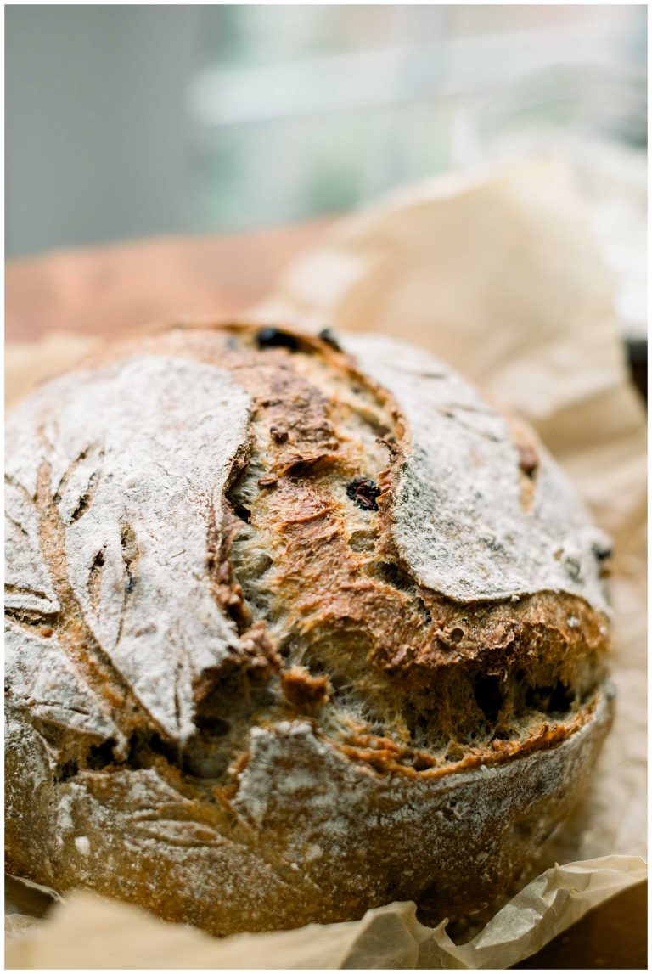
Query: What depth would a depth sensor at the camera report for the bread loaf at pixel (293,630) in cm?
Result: 40.1 centimetres
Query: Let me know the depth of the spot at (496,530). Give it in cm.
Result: 44.0 centimetres
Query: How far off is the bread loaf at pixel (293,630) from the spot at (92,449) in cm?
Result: 9.4 centimetres
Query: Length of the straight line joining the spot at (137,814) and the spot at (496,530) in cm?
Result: 14.3 centimetres
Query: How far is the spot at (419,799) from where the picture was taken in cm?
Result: 39.9 centimetres
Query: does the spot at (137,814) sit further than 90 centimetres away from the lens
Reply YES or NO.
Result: NO
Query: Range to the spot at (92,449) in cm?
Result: 44.0 centimetres
